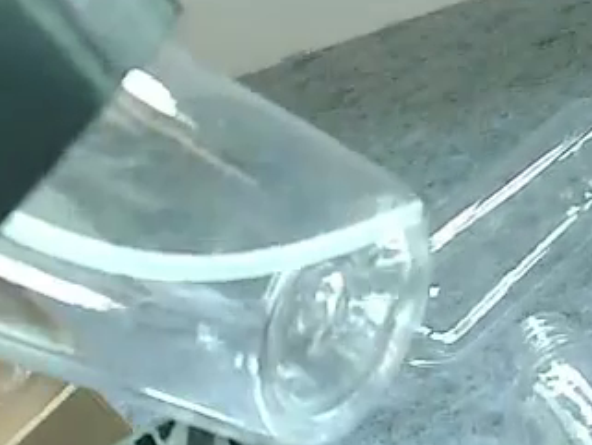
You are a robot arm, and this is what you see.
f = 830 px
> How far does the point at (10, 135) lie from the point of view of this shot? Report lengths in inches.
2.6 inches
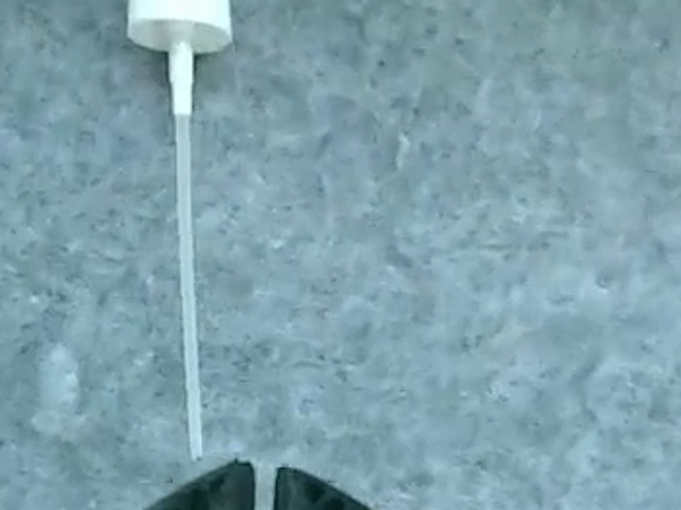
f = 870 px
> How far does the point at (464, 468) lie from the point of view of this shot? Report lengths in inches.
8.4 inches
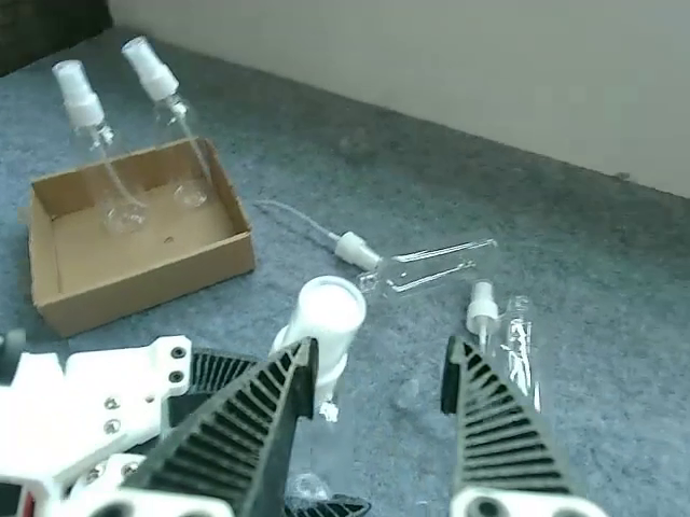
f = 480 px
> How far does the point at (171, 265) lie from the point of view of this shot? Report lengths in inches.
14.0 inches
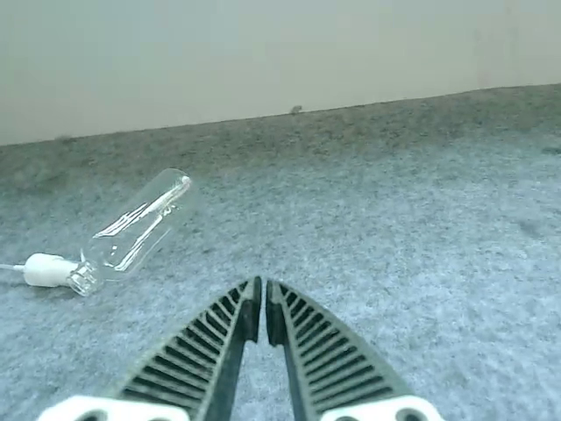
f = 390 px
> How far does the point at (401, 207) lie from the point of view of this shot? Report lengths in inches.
12.0 inches
